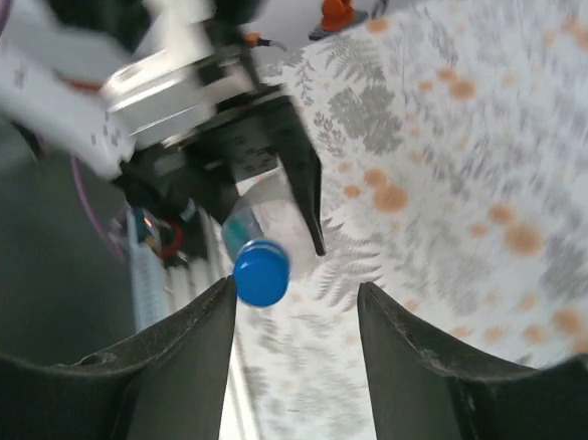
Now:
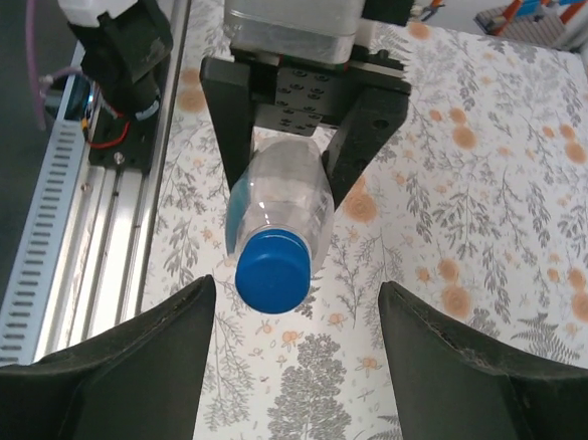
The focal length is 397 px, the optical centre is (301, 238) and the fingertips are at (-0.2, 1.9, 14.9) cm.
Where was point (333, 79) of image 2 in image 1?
[241, 124]
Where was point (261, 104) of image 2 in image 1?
[231, 166]
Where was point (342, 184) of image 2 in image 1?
[300, 188]
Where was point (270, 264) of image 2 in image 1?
[250, 269]
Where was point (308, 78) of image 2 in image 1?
[227, 133]
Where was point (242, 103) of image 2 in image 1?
[193, 176]
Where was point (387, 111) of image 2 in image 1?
[284, 122]
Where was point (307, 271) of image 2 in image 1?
[275, 267]
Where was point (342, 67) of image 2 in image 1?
[237, 113]
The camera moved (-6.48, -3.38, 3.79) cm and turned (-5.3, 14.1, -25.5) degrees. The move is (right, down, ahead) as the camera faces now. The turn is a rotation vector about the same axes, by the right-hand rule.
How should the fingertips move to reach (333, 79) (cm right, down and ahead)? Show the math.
In image 1: (241, 124)
Lens distortion: small
Corrected for the turn = (241, 124) rotated by (5.3, -14.1, 25.5) degrees = (205, 38)
Parallax in x = 205 - 333 = -128 px
Pixels from centre = 205 - 301 = -96 px
Depth = (focal length × move right - pixels from centre × move ahead) / parallax = (397 × (-6.48) - (-96) × 3.79) / (-128) = (-2572.56 - (-363.84)) / (-128) = -2208.72 / (-128) = 17.3 cm
Right of the camera = (x - centre x) × depth / focal length = (333 - 301) × 17.3 / 397 = 1.4 cm
Down from the camera = (y - centre y) × depth / focal length = (79 - 238) × 17.3 / 397 = -6.9 cm
Offset = (right, down, depth) - fingertips = (1.4, -6.9, 17.3) - (-0.2, 1.9, 14.9) = (1.6, -8.8, 2.4) cm
Between the fingers? no
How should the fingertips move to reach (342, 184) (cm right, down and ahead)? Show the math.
In image 1: (300, 188)
Lens distortion: small
Corrected for the turn = (300, 188) rotated by (5.3, -14.1, 25.5) degrees = (234, 132)
Parallax in x = 234 - 342 = -108 px
Pixels from centre = 234 - 301 = -67 px
Depth = (focal length × move right - pixels from centre × move ahead) / parallax = (397 × (-6.48) - (-67) × 3.79) / (-108) = (-2572.56 - (-253.93)) / (-108) = -2318.63 / (-108) = 21.5 cm
Right of the camera = (x - centre x) × depth / focal length = (342 - 301) × 21.5 / 397 = 2.2 cm
Down from the camera = (y - centre y) × depth / focal length = (184 - 238) × 21.5 / 397 = -2.9 cm
Offset = (right, down, depth) - fingertips = (2.2, -2.9, 21.5) - (-0.2, 1.9, 14.9) = (2.4, -4.8, 6.6) cm
Between the fingers? no
